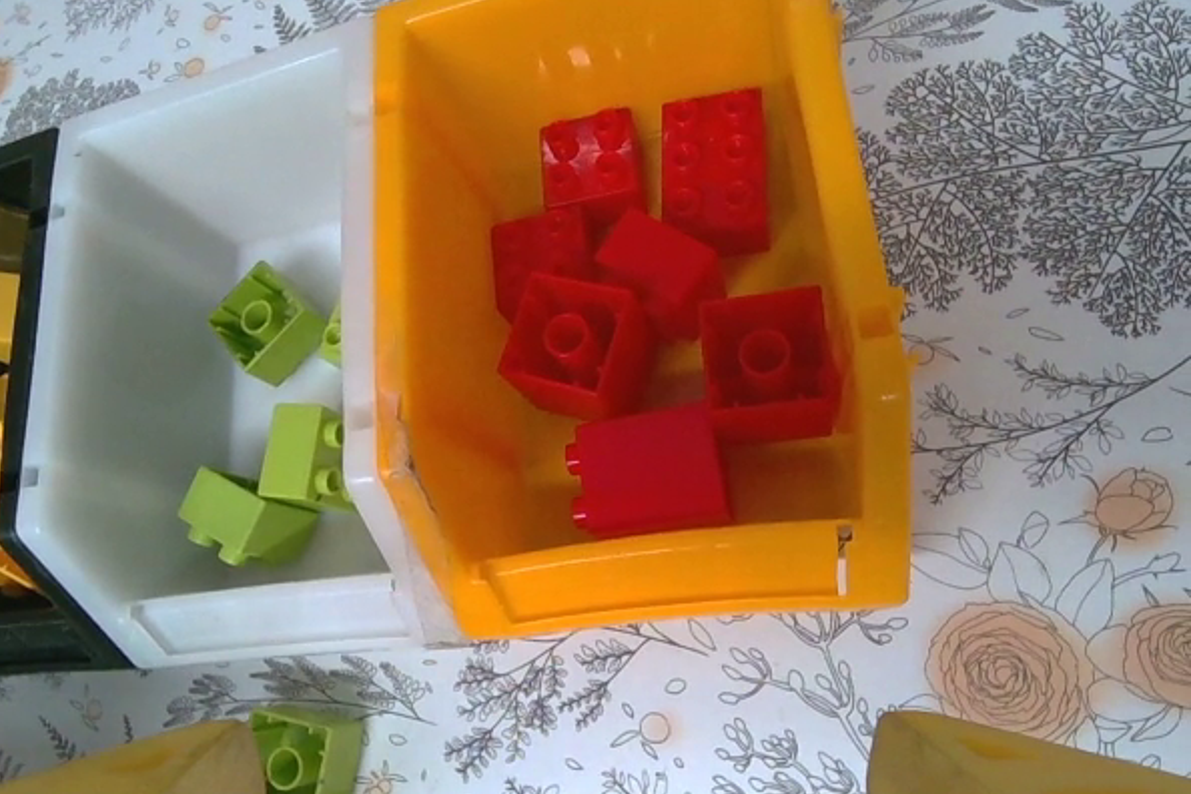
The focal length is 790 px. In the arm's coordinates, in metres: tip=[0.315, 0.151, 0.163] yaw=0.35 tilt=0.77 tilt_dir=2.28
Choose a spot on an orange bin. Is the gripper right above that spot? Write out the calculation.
Orange bin: at (670, 576)
Going straight down, the gripper lands at: (730, 703)
Gap right in the image ≈ -0.008 m
Gap up in the image ≈ 0.034 m
Image right, in the arm's axes = (cos(yaw), sin(yaw)) = (cos(0.35), sin(0.35)) = (0.939, 0.343)
Image up, in the arm's axes = (-sin(yaw), cos(yaw)) = (-0.343, 0.939)
Move = gap right × image right + gap up × image up = -0.008 × (0.939, 0.343) + 0.034 × (-0.343, 0.939) = (-0.019, 0.029) m
Target = tip + move = (0.315, 0.151) + (-0.019, 0.029) = (0.296, 0.180) m
Distance to move = √((-0.019)² + 0.029²) = 0.035 m
Lined up (within 0.02 m)? 0.035 ≥ 0.02, so no
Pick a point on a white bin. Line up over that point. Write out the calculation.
White bin: at (129, 213)
Going straight down, the gripper lands at: (730, 703)
Gap right in the image ≈ -0.185 m
Gap up in the image ≈ 0.168 m
Image right, in the arm's axes = (cos(yaw), sin(yaw)) = (cos(0.35), sin(0.35)) = (0.939, 0.343)
Image up, in the arm's axes = (-sin(yaw), cos(yaw)) = (-0.343, 0.939)
Move = gap right × image right + gap up × image up = -0.185 × (0.939, 0.343) + 0.168 × (-0.343, 0.939) = (-0.231, 0.094) m
Target = tip + move = (0.315, 0.151) + (-0.231, 0.094) = (0.084, 0.245) m
Distance to move = √((-0.231)² + 0.094²) = 0.249 m
Lined up to begin with (within 0.02 m)? 0.249 ≥ 0.02, so no
